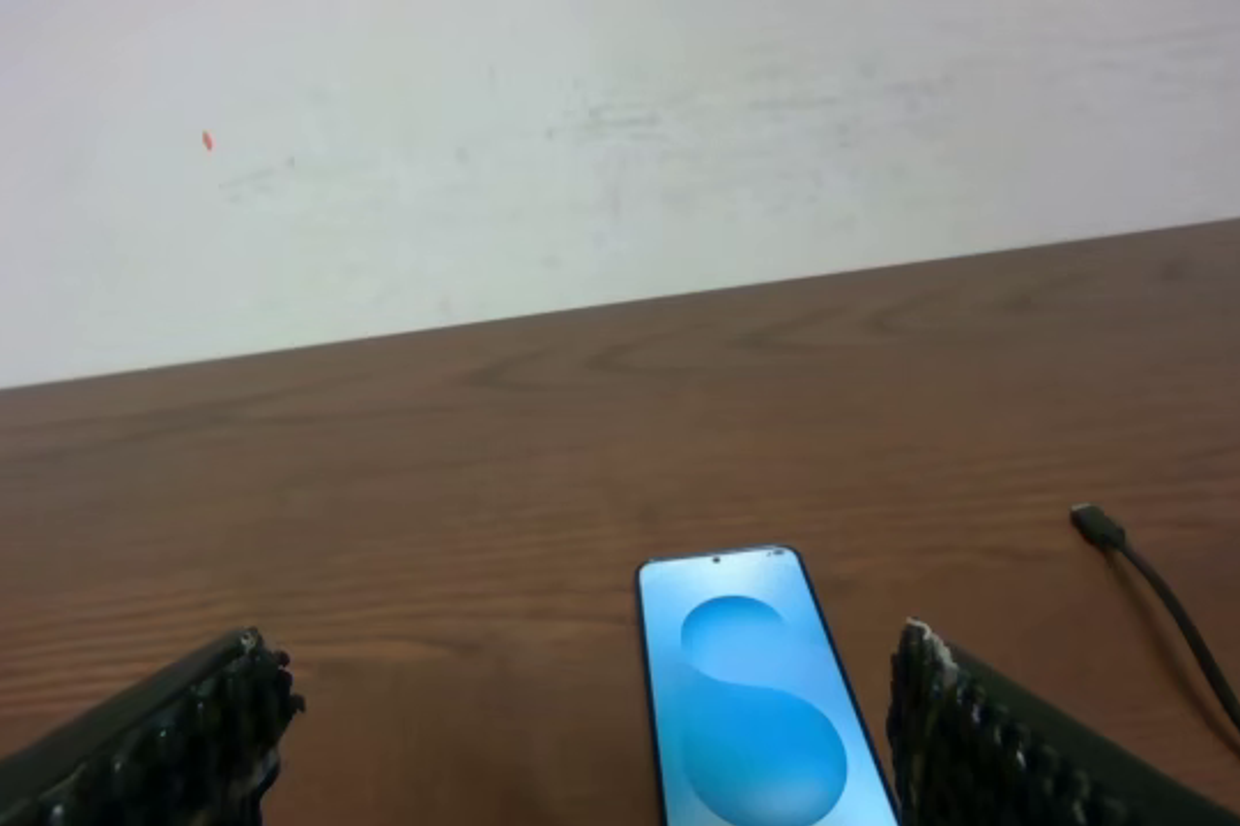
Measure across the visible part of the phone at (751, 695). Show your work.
Physical span ≈ 7.3 cm
Opposite edges: (651, 708), (848, 684)
Apparent span = √((848 - 651)² + (708 - 684)²) = 198 px
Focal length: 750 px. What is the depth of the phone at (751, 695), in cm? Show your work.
Distance from the camera = focal length · physical span / apparent span = 750 · 7.3 / 198 = 27.7 cm
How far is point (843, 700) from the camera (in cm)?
26.9
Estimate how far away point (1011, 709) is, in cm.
7.4
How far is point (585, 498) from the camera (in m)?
0.40
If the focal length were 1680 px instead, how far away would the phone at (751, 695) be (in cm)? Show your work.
Distance from the camera = focal length · physical span / apparent span = 1680 · 7.3 / 198 = 61.9 cm
